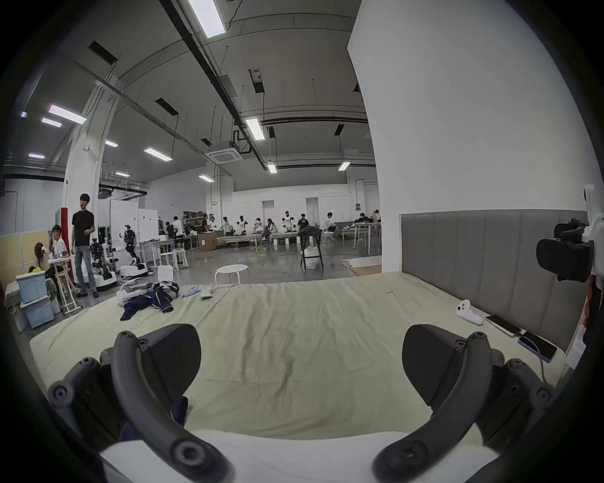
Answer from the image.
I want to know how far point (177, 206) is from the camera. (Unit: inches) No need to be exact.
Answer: 282
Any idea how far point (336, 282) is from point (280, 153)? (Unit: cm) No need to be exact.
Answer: 815
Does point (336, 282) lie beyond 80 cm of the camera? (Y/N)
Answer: Y
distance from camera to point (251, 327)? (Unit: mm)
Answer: 565
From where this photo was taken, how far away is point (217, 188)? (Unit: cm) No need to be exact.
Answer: 724
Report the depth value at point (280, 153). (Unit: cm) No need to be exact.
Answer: 776
